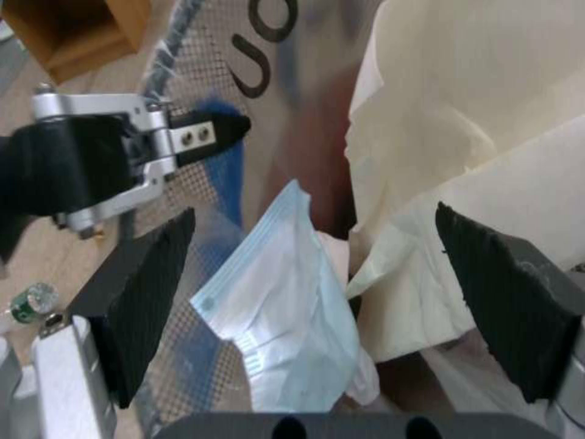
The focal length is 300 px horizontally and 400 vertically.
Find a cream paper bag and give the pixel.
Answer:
[464,122]

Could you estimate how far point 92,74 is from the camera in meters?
1.275

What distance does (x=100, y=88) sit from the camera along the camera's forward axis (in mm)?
1194

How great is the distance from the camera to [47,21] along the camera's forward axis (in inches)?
48.53

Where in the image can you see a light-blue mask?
(286, 304)

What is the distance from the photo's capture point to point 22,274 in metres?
0.790

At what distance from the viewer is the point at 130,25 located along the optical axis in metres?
1.231

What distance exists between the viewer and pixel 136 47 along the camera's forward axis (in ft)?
4.107
